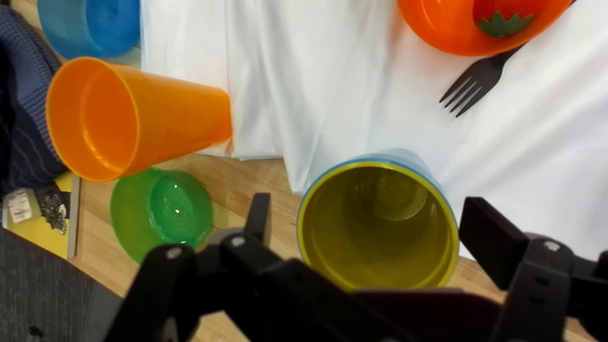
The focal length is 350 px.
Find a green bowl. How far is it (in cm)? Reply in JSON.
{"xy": [161, 212], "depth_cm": 42.8}
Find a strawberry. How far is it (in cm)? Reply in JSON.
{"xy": [503, 17], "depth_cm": 24.4}
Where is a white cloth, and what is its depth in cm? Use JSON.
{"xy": [332, 77], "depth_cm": 33.2}
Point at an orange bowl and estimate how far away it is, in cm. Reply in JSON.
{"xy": [438, 18], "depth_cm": 28.7}
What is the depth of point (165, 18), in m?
0.379
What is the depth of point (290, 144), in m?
0.340
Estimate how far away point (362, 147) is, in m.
0.332
